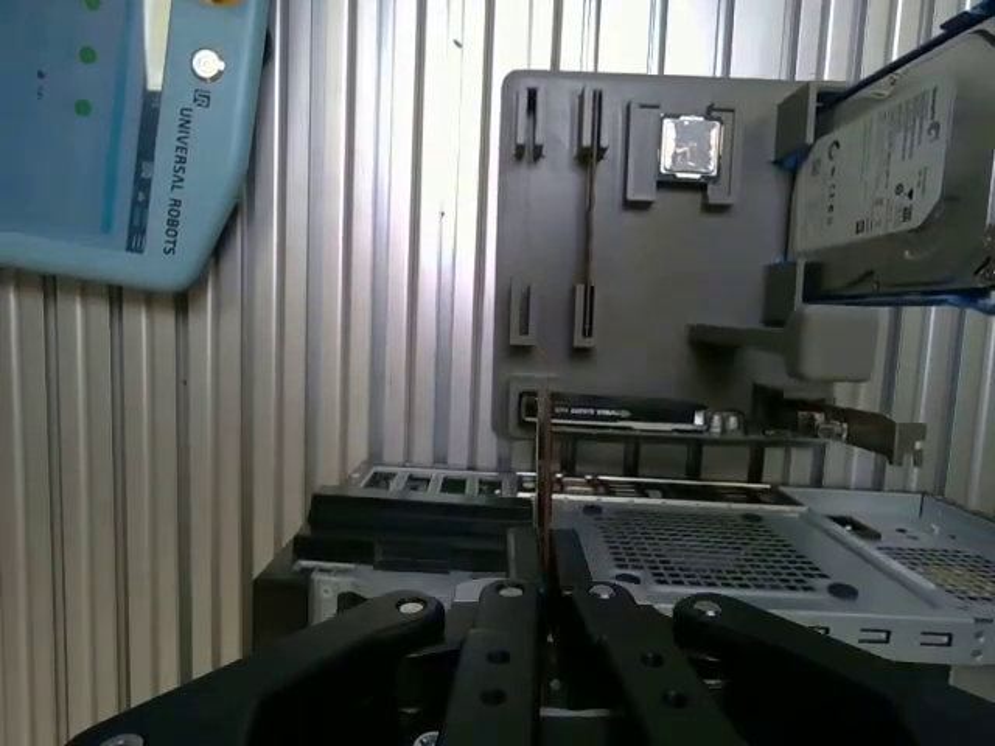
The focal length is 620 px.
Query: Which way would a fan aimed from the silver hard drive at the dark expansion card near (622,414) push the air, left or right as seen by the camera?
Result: Left
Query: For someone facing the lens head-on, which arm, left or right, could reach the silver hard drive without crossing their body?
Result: Left
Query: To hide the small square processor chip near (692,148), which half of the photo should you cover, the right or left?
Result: Right
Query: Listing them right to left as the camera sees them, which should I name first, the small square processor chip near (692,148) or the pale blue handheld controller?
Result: The small square processor chip
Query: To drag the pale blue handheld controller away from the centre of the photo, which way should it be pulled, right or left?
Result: Left
